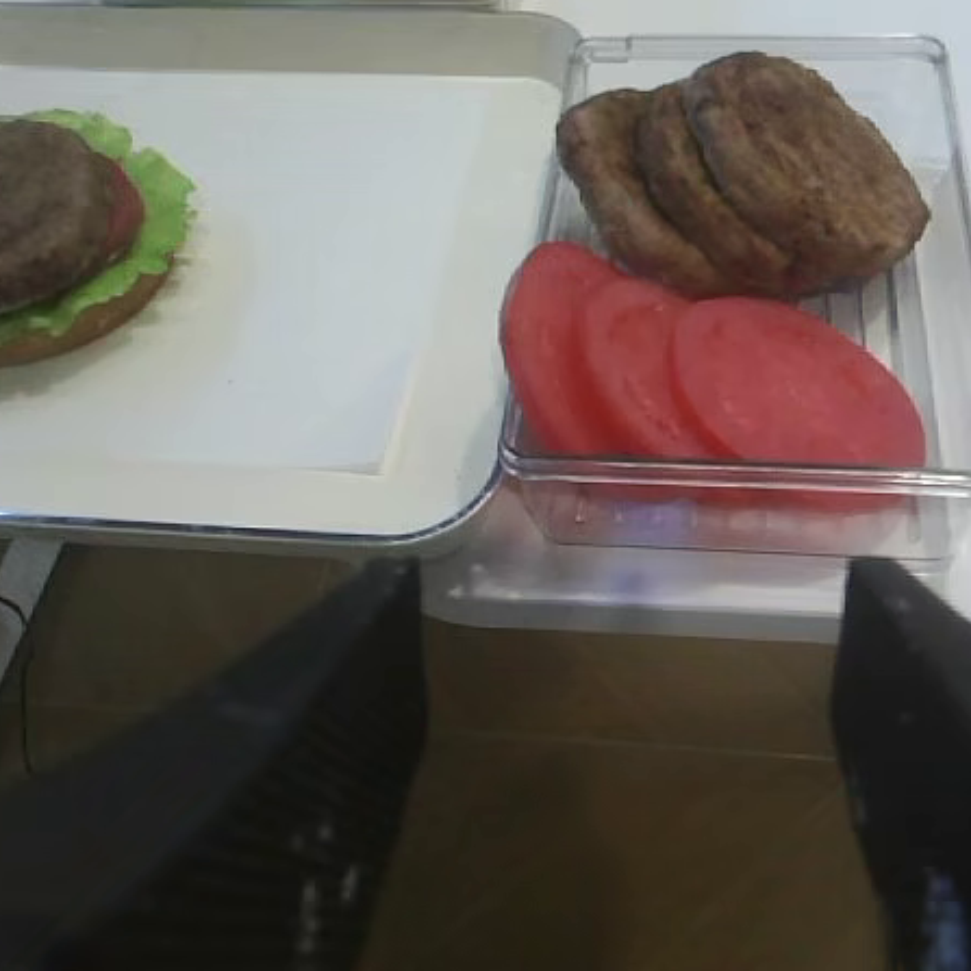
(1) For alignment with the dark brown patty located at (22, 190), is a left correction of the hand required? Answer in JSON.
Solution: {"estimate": true}
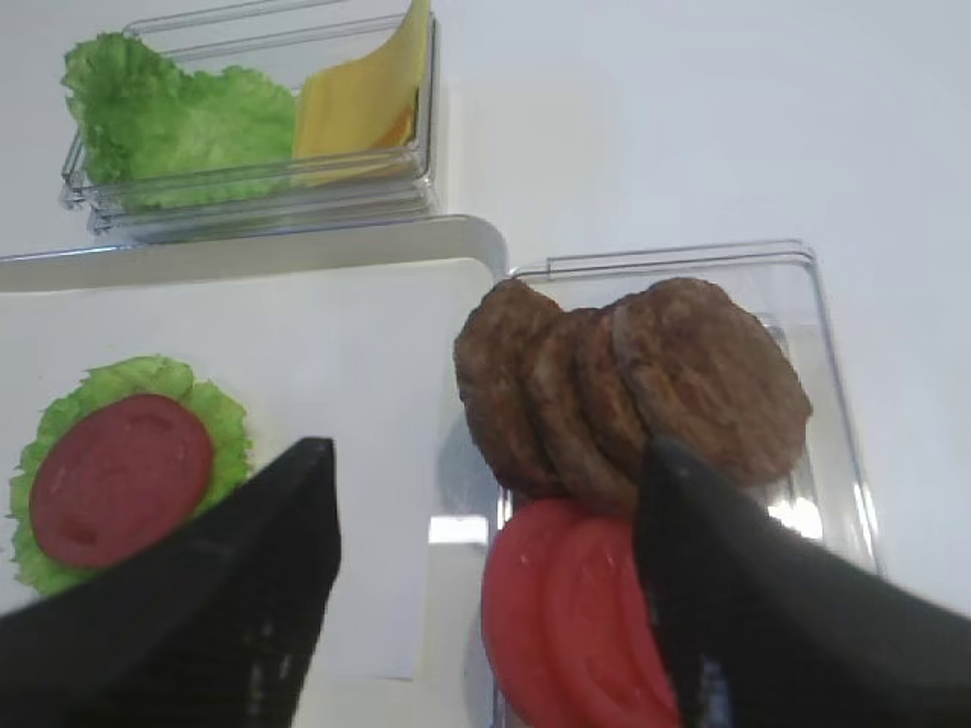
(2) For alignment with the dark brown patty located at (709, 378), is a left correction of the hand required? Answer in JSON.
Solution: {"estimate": false}
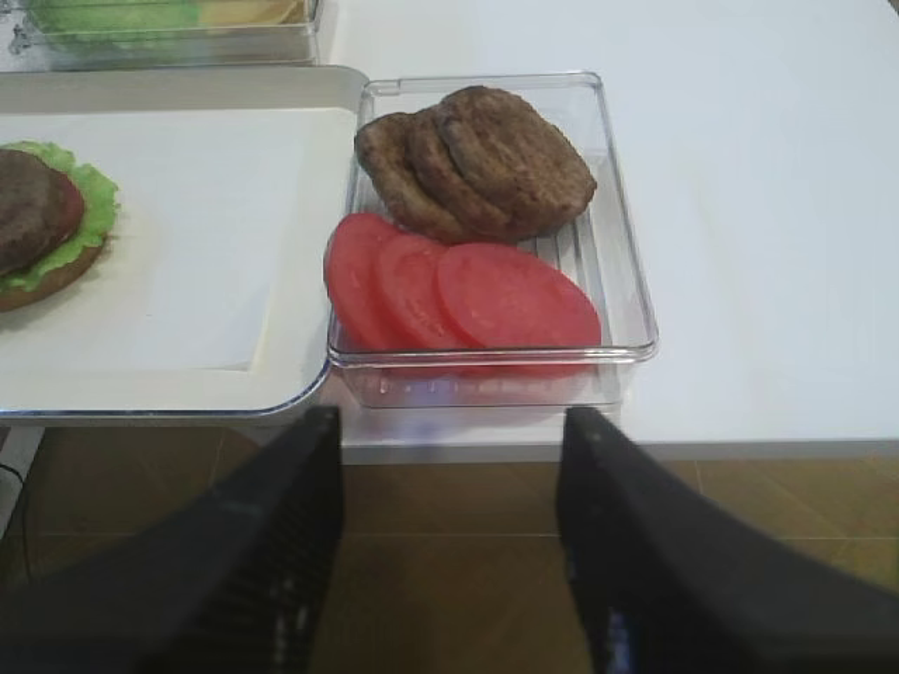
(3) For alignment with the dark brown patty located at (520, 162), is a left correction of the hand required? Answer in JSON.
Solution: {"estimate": false}
